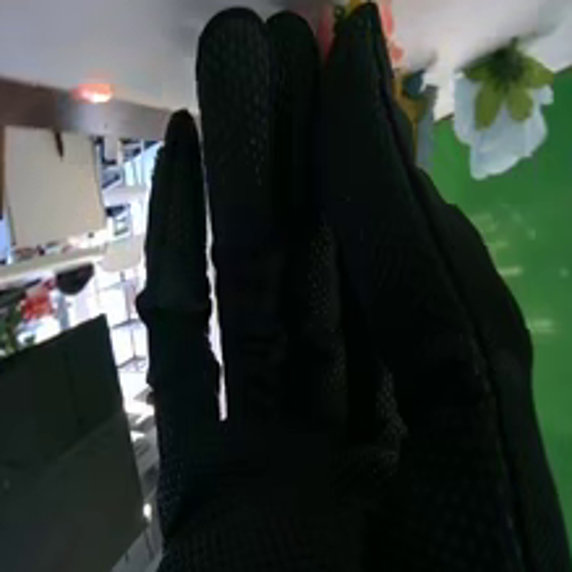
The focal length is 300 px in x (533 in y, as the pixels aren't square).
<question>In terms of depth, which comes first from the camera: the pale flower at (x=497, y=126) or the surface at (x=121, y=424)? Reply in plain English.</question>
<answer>Comparing the pale flower at (x=497, y=126) and the surface at (x=121, y=424), the smaller distance from the camera belongs to the pale flower at (x=497, y=126).</answer>
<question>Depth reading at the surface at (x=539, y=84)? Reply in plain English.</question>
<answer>The surface at (x=539, y=84) sits 0.153 m from the camera.</answer>
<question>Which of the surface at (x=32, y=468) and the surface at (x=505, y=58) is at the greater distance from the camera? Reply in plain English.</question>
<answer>Ranking the surface at (x=32, y=468) and the surface at (x=505, y=58) by depth, the farther comes out as the surface at (x=32, y=468).</answer>
